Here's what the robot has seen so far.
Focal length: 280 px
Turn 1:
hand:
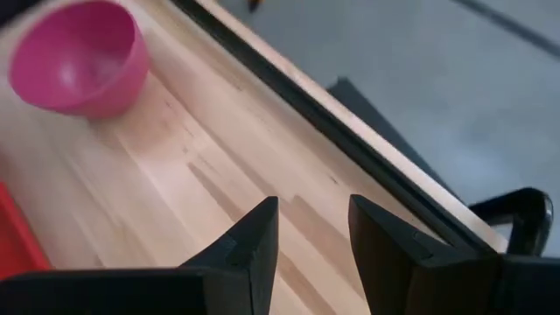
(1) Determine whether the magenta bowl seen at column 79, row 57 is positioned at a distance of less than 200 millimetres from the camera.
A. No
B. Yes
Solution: A. No
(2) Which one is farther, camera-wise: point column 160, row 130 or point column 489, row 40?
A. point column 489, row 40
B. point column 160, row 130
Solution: A. point column 489, row 40
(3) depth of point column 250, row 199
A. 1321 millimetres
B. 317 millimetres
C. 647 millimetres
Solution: B. 317 millimetres
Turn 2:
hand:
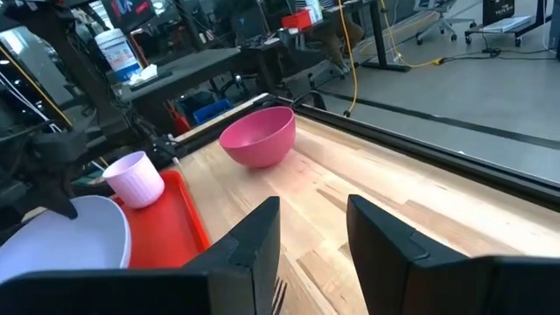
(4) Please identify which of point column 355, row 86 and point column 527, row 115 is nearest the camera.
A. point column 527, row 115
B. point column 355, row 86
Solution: A. point column 527, row 115
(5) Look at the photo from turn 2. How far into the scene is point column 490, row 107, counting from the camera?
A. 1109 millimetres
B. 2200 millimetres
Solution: B. 2200 millimetres
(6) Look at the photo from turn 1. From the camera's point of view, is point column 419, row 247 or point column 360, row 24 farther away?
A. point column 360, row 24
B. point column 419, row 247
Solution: A. point column 360, row 24
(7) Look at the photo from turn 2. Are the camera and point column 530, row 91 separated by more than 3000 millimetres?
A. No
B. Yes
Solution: A. No
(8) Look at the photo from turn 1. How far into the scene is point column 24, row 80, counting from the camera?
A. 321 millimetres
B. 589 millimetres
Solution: A. 321 millimetres
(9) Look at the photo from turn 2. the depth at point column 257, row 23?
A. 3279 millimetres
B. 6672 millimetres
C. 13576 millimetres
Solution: A. 3279 millimetres
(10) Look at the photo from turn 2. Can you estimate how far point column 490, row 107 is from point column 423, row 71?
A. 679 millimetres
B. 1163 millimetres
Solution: B. 1163 millimetres
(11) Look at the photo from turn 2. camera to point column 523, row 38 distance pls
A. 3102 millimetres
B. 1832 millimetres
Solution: A. 3102 millimetres
